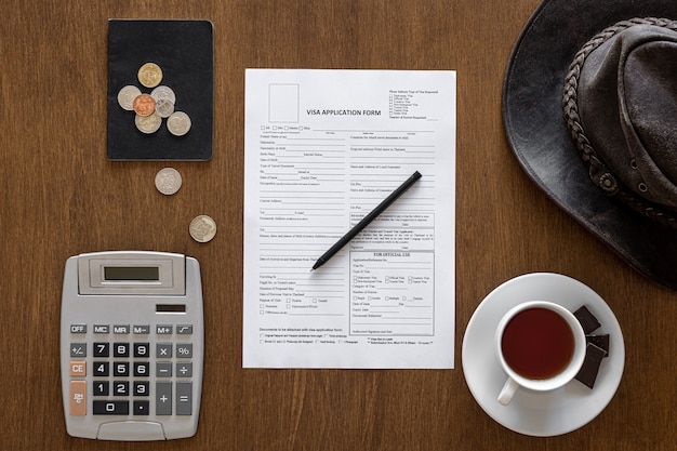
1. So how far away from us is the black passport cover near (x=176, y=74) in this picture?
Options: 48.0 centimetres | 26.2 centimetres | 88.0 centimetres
88.0 centimetres
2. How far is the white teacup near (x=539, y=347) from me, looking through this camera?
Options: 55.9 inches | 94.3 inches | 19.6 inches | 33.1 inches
33.1 inches
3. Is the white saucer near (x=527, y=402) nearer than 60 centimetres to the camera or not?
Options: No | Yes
No
